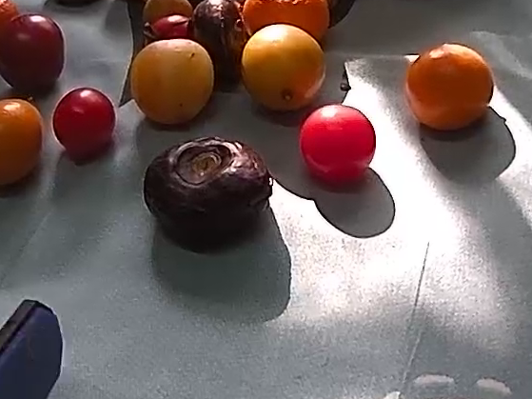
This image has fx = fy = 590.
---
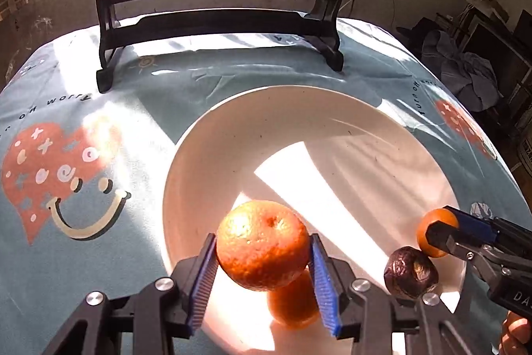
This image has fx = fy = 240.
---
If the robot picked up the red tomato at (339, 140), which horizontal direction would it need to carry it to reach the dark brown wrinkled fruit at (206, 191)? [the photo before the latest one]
left
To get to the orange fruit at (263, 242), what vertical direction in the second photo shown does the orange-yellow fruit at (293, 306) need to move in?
up
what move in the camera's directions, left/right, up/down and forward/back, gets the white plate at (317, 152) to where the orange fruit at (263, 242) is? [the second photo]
left: 2.0 inches, down: 2.0 inches, back: 4.9 inches
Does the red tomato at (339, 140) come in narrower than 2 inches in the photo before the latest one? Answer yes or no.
yes
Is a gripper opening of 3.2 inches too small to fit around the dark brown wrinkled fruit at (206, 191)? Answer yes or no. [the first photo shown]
no
